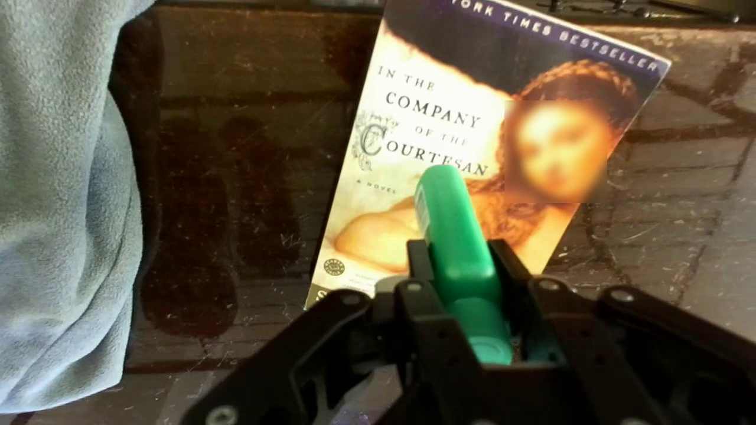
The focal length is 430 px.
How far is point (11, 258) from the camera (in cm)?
22.7
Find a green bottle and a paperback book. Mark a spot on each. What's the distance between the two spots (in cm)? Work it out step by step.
Green bottle: pixel (452, 212), depth ≈ 16.4 cm
Paperback book: pixel (436, 118), depth ≈ 20.9 cm
Offset across the image ≈ 4.6 cm
Depth offset = 20.9 - 16.4 = 4.5 cm
Straight-line distance = √(offset across the image² + depth offset²) = √(4.6² + 4.5²) = 6.4 cm
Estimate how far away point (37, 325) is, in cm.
26.5
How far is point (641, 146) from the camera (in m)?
0.246
